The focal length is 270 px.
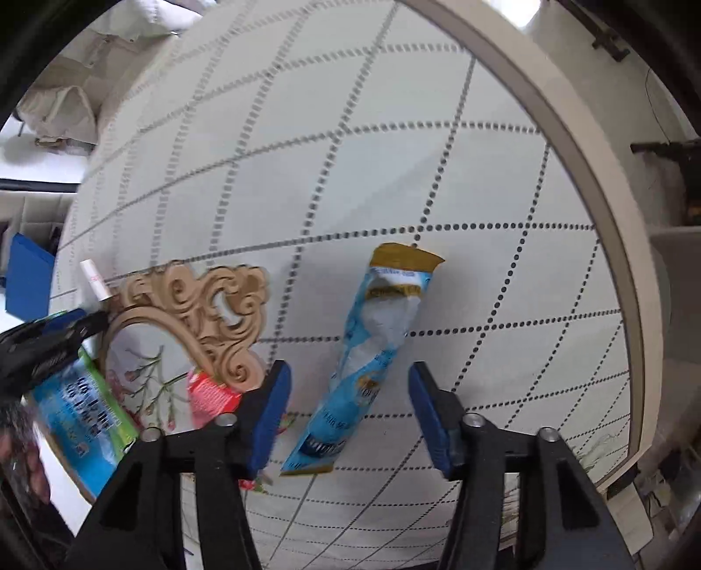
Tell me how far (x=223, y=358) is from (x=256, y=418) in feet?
0.354

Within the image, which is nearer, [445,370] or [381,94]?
[381,94]

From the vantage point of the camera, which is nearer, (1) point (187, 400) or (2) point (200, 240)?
(2) point (200, 240)

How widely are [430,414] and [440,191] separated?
0.351 ft

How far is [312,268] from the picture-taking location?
0.484 ft

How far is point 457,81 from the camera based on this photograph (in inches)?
4.28

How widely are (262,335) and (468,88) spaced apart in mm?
196

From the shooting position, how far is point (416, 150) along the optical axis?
124mm

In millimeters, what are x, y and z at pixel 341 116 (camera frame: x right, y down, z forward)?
(-4, -99, 124)

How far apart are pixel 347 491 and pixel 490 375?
155 mm

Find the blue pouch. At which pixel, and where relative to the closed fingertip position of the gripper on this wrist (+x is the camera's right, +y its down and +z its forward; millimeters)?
(373, 351), offset (11, -9, 5)

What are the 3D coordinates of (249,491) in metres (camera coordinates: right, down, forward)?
(-0.102, 0.201, 0.212)

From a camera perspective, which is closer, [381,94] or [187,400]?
[381,94]

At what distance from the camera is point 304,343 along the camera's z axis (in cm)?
15.9

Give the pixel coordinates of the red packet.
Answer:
(210, 393)

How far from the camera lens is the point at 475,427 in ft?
0.227

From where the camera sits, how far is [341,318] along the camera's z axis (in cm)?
15.2

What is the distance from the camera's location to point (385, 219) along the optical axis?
13.6 cm

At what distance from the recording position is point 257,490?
0.208m
